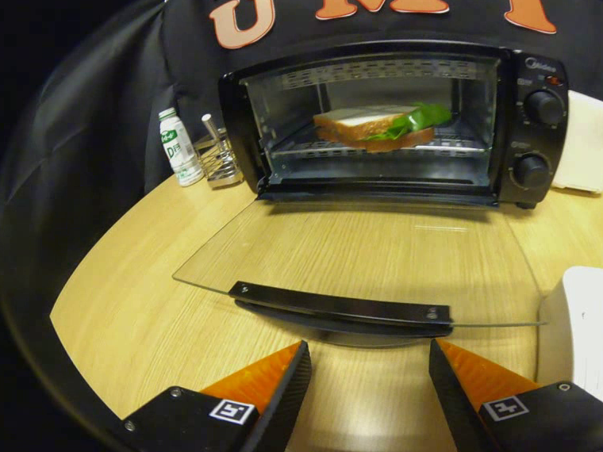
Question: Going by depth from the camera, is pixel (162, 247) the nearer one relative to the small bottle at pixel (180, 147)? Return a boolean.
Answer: True

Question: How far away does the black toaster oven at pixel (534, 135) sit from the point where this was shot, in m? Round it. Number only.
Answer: 0.14

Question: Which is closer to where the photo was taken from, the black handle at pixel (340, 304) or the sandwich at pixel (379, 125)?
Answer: black handle

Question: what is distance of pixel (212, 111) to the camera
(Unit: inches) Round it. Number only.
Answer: 31

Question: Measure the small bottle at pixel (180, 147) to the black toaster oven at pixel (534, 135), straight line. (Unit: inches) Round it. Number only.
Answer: 20

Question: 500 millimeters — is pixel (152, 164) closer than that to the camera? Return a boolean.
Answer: False

